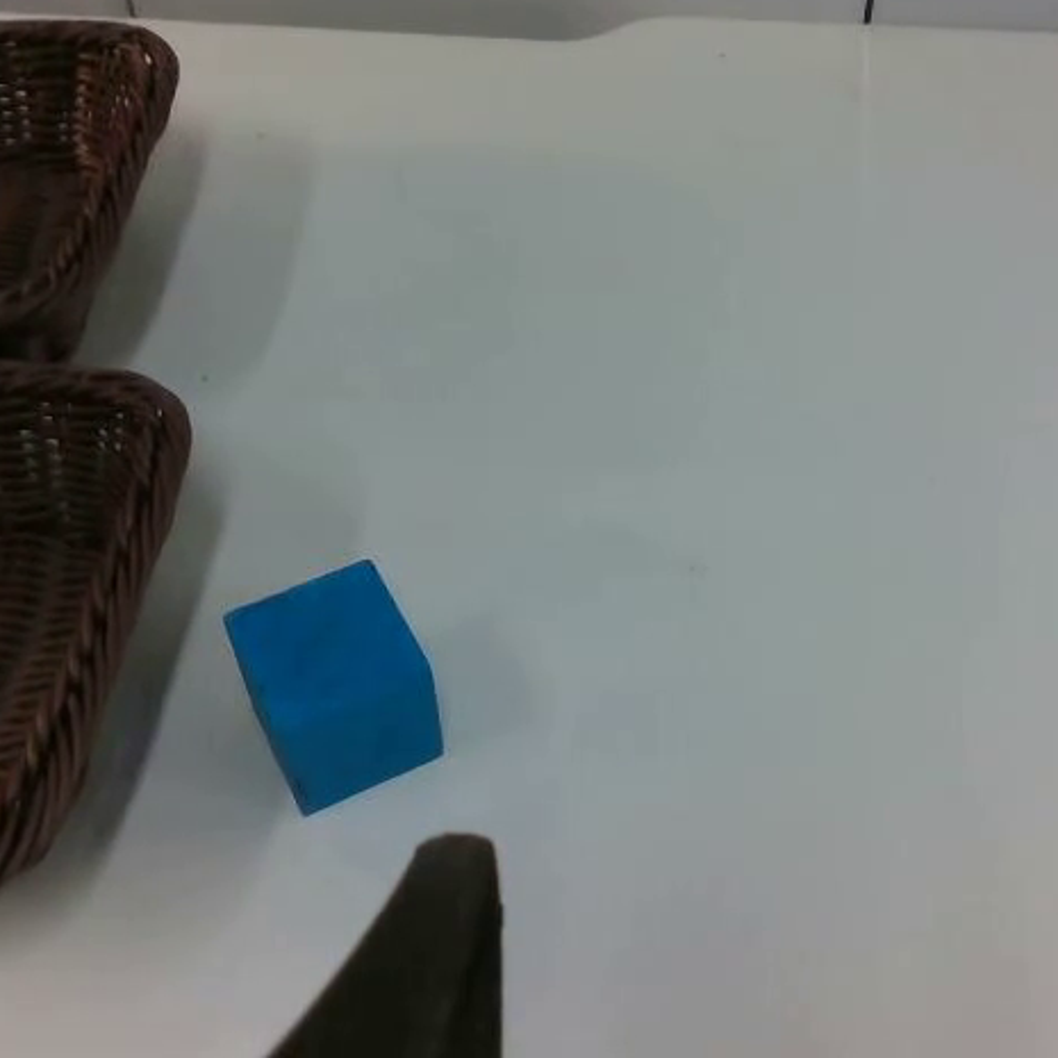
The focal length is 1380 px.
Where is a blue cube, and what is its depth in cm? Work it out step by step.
Location: (337, 683)
Edge pixels: (299, 586), (382, 780)
Size in pixels = √((382 - 299)² + (780 - 586)²) = 211 px
True size ≈ 6.7 cm
Depth = focal length · true size / size in pixels = 1380 · 6.7 / 211 = 43.8 cm
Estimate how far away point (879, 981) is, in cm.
39.9
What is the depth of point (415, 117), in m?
0.677
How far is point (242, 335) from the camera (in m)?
0.577
